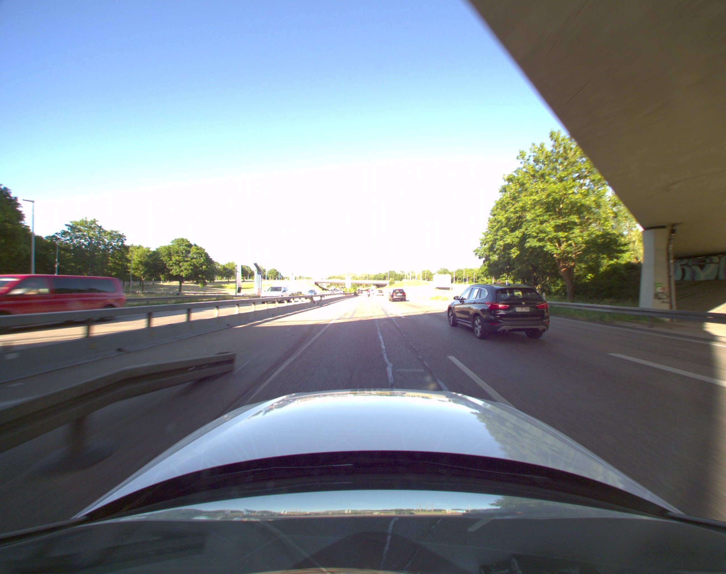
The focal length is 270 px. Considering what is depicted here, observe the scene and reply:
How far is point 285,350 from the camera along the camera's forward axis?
6.72m

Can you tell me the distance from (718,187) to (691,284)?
2119 cm

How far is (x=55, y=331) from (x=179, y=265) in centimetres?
7468

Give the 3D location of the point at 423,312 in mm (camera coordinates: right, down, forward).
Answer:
(3530, 1678, 17393)

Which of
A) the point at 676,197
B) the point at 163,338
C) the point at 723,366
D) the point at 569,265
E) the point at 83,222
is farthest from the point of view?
the point at 83,222

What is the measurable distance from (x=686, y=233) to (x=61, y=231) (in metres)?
83.9

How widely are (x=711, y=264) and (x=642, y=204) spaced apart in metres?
21.1

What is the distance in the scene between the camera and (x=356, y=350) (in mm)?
6745

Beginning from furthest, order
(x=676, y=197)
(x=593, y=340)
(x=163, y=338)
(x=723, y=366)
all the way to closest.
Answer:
(x=676, y=197), (x=593, y=340), (x=163, y=338), (x=723, y=366)

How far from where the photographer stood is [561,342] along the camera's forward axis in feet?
23.8

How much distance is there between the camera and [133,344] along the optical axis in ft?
19.9

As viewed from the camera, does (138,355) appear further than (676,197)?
No

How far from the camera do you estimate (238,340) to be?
7676 mm

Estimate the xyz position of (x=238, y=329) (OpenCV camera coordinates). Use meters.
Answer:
(-4.42, 1.48, 9.28)

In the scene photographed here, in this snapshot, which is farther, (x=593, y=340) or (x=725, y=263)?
(x=725, y=263)

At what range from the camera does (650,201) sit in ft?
34.4

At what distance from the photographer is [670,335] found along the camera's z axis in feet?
29.1

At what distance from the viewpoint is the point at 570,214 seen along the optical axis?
19.4 meters

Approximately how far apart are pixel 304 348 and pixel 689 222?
63.1 feet

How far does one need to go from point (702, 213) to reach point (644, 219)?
1806mm

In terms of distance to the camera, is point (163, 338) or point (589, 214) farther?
point (589, 214)

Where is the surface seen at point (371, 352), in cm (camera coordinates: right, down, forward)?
(7, 159, 654)

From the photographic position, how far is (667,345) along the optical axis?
7.07m
